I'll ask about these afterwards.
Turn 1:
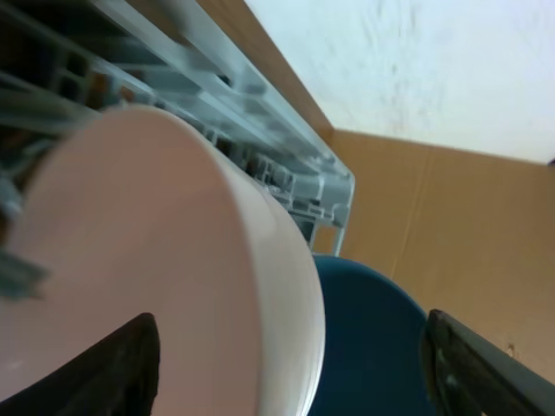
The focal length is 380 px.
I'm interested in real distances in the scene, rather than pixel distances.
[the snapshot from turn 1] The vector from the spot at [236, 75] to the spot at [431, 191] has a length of 0.53 meters.
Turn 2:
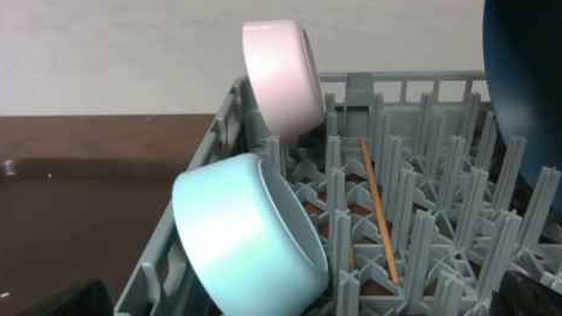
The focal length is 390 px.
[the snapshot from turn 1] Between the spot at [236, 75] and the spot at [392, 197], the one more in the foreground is the spot at [236, 75].
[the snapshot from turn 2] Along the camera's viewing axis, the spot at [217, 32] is 0.57 meters out.
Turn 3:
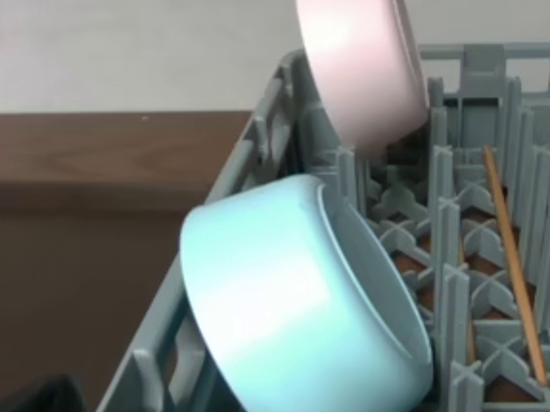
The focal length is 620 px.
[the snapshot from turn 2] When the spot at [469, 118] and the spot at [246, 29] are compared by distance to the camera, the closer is the spot at [246, 29].
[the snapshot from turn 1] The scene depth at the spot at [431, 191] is 0.64 meters.
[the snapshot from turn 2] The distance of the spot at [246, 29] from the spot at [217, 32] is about 0.25 meters.
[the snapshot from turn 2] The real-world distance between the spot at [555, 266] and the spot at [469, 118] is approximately 0.19 meters.
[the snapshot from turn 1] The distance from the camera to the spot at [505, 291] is 0.58 meters.
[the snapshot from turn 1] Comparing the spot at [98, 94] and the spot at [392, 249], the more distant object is the spot at [392, 249].
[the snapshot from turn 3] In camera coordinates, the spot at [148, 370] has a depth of 0.22 meters.
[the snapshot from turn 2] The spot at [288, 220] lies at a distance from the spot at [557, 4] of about 0.27 meters.
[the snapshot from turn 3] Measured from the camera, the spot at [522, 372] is 0.29 meters away.
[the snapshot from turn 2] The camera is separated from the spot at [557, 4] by 0.29 meters.
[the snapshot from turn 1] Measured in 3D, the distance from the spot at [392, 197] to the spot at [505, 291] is 0.23 meters.
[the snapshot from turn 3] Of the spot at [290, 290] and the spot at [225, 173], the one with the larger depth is the spot at [225, 173].
